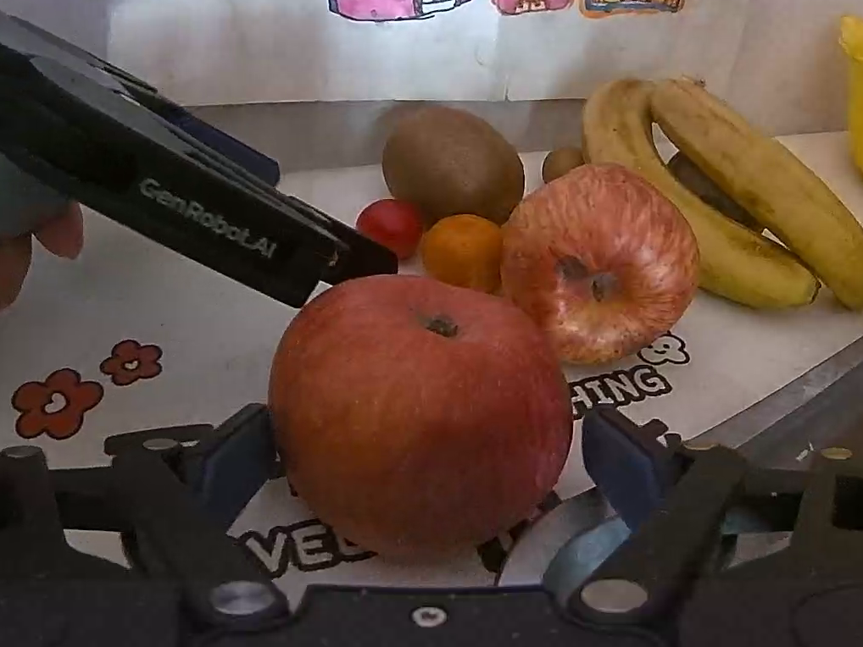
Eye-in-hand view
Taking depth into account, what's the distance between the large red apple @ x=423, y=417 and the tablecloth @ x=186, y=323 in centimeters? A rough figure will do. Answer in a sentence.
Going straight from the large red apple to the tablecloth covers 13 cm.

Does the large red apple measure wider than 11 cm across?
No.

